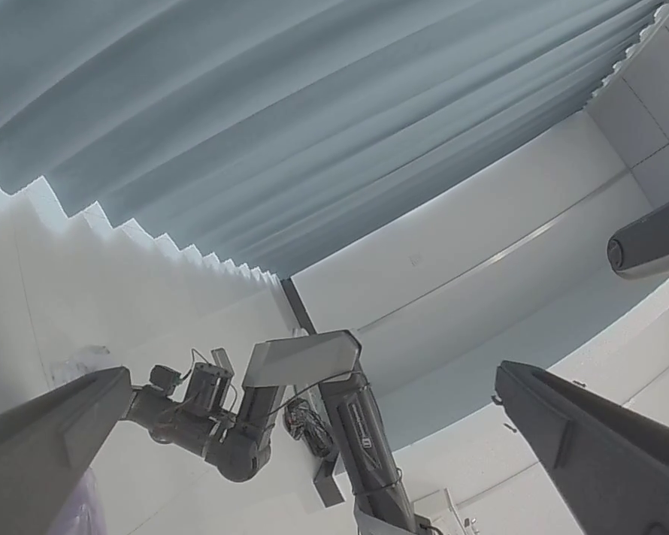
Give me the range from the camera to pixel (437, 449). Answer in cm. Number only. 166.1
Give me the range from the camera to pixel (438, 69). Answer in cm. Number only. 110.4
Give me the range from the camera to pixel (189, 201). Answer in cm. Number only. 117.3
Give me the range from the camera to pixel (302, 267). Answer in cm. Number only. 291.8
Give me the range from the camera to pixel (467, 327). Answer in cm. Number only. 278.6
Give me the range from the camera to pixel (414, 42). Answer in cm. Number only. 93.5
